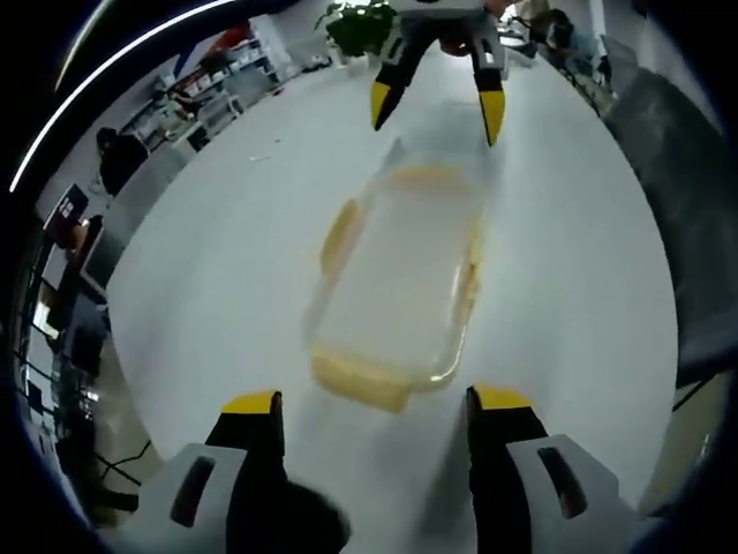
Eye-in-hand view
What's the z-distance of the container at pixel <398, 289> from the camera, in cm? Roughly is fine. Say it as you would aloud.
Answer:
Seventeen centimetres
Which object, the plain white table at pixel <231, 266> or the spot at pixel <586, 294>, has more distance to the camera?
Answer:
The plain white table at pixel <231, 266>
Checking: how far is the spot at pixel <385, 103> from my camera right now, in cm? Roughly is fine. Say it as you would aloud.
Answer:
Nineteen centimetres
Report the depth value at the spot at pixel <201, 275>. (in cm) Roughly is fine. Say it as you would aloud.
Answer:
Twenty-four centimetres
